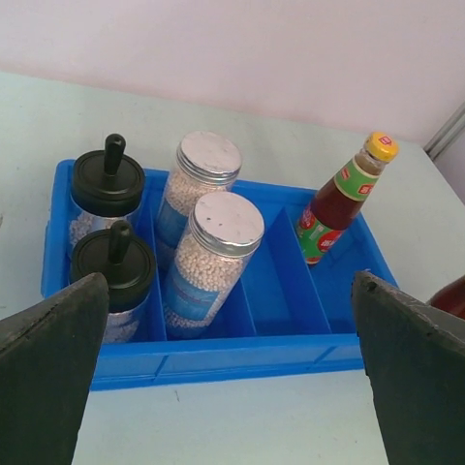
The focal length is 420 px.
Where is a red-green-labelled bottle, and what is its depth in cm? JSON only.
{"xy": [329, 213], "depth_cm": 45.4}
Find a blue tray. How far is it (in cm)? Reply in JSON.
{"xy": [281, 338], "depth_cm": 35.5}
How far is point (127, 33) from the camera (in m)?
0.573
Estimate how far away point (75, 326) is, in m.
0.115
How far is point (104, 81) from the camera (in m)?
0.620
